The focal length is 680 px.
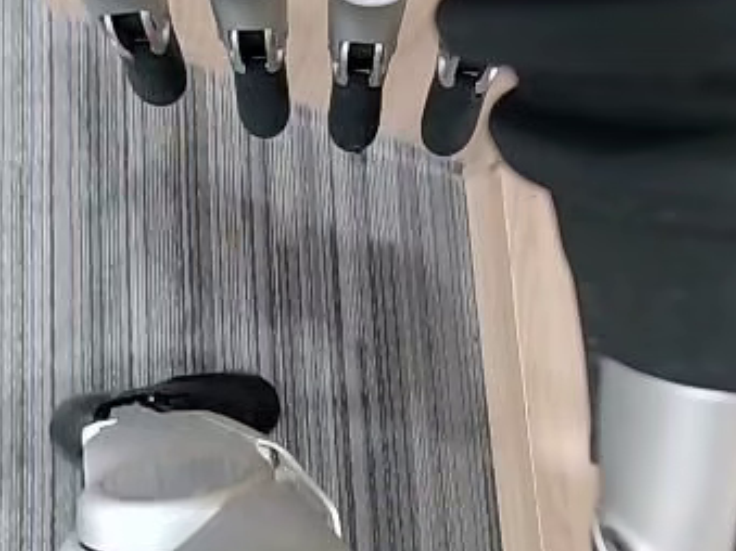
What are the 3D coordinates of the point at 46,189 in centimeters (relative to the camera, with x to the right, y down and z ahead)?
(-27.0, -7.2, 55.5)

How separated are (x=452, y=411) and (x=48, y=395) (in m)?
0.36

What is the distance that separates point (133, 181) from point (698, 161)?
0.58m

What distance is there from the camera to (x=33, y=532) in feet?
1.65

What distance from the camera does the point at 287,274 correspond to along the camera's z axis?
2.031 feet

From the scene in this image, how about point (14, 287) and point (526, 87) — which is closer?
point (526, 87)

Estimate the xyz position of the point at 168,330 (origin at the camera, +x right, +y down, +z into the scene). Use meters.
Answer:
(-0.172, 0.047, 0.570)

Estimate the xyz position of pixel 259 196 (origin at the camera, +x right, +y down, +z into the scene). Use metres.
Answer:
(-0.101, -0.073, 0.623)

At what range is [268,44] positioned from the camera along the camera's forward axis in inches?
6.53

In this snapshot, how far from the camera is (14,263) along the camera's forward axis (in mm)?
535

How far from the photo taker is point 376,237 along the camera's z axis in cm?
66.0

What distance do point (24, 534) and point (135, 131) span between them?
34.7 centimetres

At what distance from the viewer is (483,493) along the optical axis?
2.145 feet

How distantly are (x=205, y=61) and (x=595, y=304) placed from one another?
574 millimetres

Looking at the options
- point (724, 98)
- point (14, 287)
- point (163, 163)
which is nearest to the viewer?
point (724, 98)

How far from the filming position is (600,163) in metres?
0.06

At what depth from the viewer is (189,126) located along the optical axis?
2.002 feet

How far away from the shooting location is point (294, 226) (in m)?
0.63

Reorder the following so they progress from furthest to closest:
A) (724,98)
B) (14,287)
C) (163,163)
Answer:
(163,163)
(14,287)
(724,98)

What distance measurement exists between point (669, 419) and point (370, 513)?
1.882 ft

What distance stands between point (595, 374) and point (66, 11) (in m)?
0.61

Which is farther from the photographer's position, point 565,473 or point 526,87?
point 565,473
